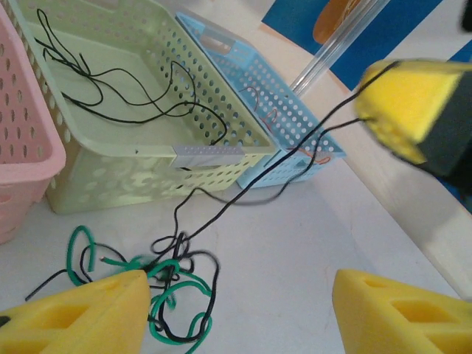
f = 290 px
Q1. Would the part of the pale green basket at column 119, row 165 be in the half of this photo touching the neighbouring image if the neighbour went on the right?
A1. No

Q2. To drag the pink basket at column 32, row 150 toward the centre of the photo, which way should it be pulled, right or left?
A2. Right

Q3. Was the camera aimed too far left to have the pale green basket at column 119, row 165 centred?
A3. No

